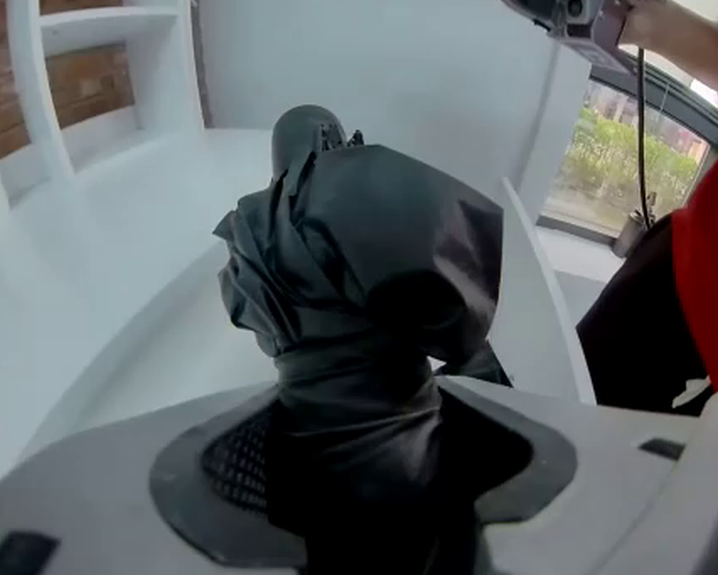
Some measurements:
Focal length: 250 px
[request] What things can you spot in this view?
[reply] I can spot what looks like a black folded umbrella, white shelves, some brick, a window with greenery outside, part of a person and part of the gripper.
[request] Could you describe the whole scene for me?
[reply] A bunched-up black fabric item, which looks like a folded umbrella, fills the middle of the view above the pale gripper. Around it are white surfaces and white shelving with brick visible behind. On the right, part of a person in red and black is in view, with a window looking out on greenery.
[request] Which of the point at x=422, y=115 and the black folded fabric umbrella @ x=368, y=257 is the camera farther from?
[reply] point at x=422, y=115
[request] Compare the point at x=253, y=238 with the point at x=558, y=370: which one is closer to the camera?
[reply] point at x=253, y=238
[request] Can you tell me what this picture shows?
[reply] It shows a loosely folded black fabric item that looks like a compact umbrella, seen up close by a gripper's camera in front of white surfaces.
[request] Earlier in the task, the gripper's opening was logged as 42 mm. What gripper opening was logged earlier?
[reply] The logged gripper opening was 42 mm.
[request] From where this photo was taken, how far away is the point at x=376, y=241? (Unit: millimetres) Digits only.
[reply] 83
